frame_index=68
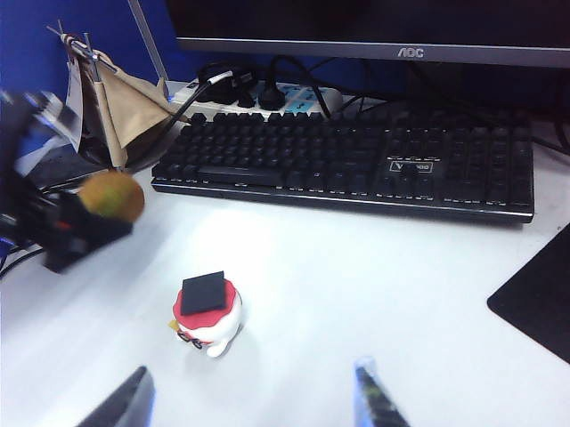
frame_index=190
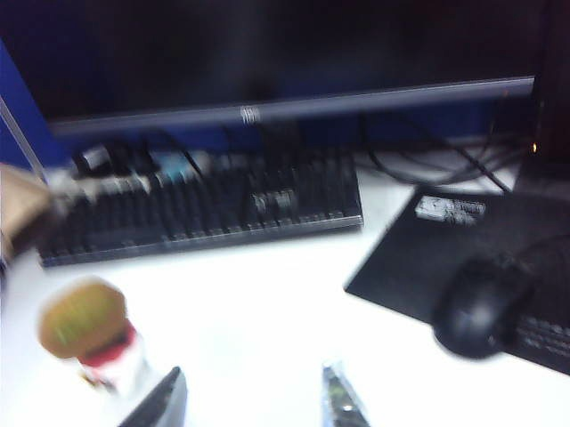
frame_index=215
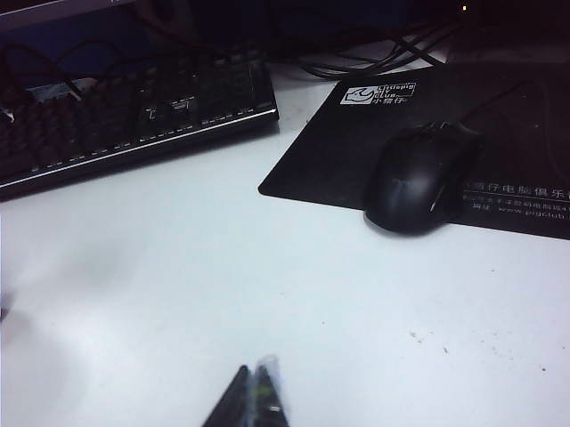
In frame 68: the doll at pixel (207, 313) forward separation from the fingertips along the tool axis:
7 inches
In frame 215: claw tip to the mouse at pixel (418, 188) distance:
8 inches
